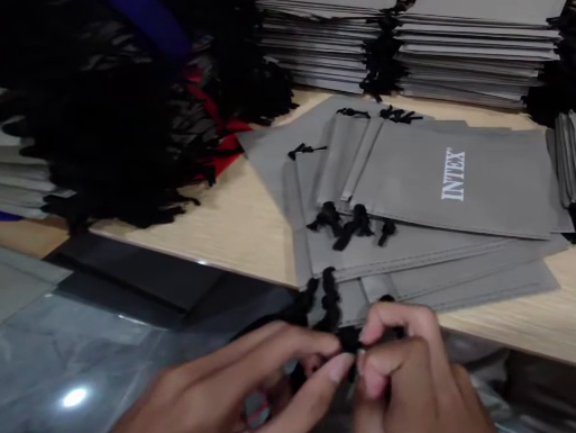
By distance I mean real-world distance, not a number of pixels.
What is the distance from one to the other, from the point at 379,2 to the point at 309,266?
0.538 meters

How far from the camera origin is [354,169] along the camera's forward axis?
32.7cm

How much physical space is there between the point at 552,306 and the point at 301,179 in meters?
0.246

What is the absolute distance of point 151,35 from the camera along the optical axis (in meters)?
0.285

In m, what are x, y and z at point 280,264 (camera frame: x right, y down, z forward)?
(-0.002, 0.048, 0.316)

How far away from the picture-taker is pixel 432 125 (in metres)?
0.378

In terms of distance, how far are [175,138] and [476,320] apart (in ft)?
1.053

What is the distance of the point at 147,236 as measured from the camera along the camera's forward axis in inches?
14.40

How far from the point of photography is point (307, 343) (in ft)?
0.801

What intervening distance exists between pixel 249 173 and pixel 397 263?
7.78 inches

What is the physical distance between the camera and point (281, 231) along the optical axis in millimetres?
334

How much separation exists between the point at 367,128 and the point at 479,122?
0.479ft

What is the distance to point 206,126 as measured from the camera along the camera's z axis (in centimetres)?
38.1

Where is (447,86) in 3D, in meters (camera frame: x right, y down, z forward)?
(0.188, -0.209, 0.377)

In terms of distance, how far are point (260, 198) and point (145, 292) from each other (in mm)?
670

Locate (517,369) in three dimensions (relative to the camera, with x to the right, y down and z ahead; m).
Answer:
(0.259, 0.235, 0.412)

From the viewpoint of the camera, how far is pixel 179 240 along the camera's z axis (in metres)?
0.355

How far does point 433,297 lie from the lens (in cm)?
26.2
